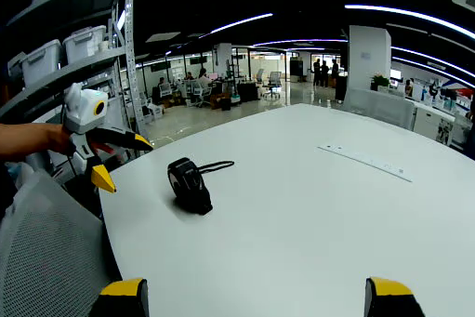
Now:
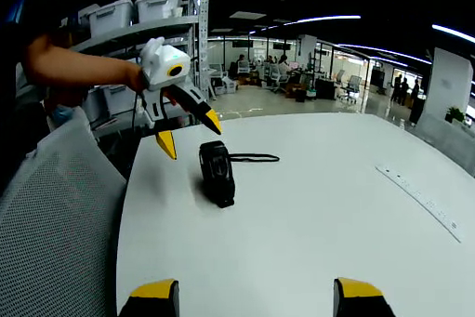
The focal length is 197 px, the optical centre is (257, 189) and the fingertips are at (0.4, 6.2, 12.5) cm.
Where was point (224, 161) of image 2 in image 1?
[195, 173]
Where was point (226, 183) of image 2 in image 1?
[200, 193]
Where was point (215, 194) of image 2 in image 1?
[192, 205]
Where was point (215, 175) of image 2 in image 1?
[190, 187]
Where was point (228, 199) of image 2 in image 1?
[208, 205]
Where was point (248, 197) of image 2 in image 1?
[223, 201]
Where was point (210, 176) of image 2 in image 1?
[186, 189]
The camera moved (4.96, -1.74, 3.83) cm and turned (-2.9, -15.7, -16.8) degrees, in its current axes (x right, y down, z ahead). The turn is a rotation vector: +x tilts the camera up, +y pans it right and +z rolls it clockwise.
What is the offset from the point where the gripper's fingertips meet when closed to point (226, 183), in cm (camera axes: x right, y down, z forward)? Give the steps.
In image 1: (200, 193)
Lens distortion: small
Corrected for the turn = (200, 193) rotated by (2.9, 15.7, 16.8) degrees = (257, 175)
Parallax in x = 257 − 226 = 31 px
Pixels from centre = 257 − 257 = 0 px
Depth = (focal length × move right − pixels from centre × move ahead) / parallax = (197 × 4.96 − 0 × 3.83) / 31 = (977.12 − 0) / 31 = 977.12 / 31 = 31.5 cm
Right of the camera ≈ -5.1 cm
Down from the camera ≈ -0.9 cm
From the fingertips = (right, down, depth) − fingertips = (-5.1, -0.9, 31.5) − (0.4, 6.2, 12.5) = (-5.5, -7.1, 19.0) cm
Between the fingers? no
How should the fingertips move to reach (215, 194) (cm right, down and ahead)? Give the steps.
In image 1: (192, 205)
Lens distortion: small
Corrected for the turn = (192, 205) rotated by (2.9, 15.7, 16.8) degrees = (247, 184)
Parallax in x = 247 − 215 = 32 px
Pixels from centre = 247 − 257 = -10 px
Depth = (focal length × move right − pixels from centre × move ahead) / parallax = (197 × 4.96 − (-10) × 3.83) / 32 = (977.12 − (-38.3)) / 32 = 1015.42 / 32 = 31.7 cm
Right of the camera ≈ -7.0 cm
Down from the camera ≈ 0.9 cm
From the fingertips = (right, down, depth) − fingertips = (-7.0, 0.9, 31.7) − (0.4, 6.2, 12.5) = (-7.4, -5.3, 19.2) cm
Between the fingers? no
